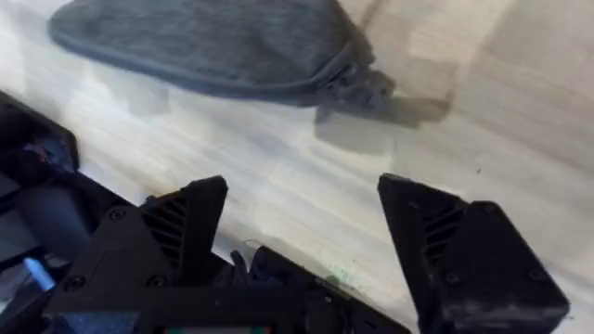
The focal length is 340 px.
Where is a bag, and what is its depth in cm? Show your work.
Pixel: (205, 42)
Opposite edges: (49, 20), (373, 60)
Apparent span = sqrt((373 - 49)**2 + (60 - 20)**2) = 326 px
True span ~ 24.1 cm
Distance from the camera = focal length * true span / apparent span = 340 * 24.1 / 326 = 25.1 cm
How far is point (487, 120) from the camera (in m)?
0.24
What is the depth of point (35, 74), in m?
0.43
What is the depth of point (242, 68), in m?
0.23
